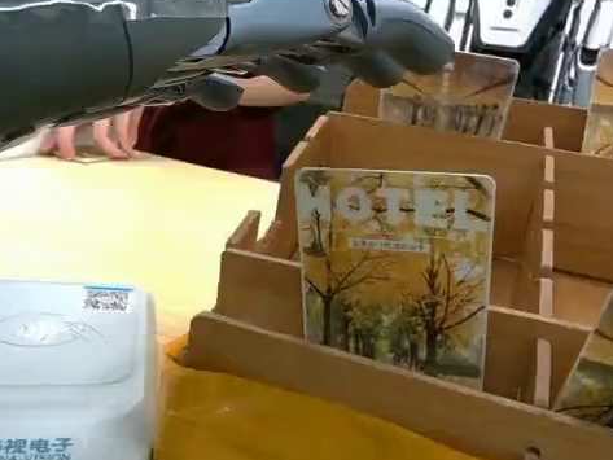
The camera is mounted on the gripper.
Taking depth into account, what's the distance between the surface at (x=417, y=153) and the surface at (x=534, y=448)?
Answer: Approximately 13.8 centimetres
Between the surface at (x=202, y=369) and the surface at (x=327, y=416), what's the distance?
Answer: Approximately 3.8 centimetres
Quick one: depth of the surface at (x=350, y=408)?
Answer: Approximately 14.8 centimetres
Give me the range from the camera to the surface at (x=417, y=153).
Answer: Approximately 24.1 centimetres
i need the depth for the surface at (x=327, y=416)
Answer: Approximately 14.9 centimetres
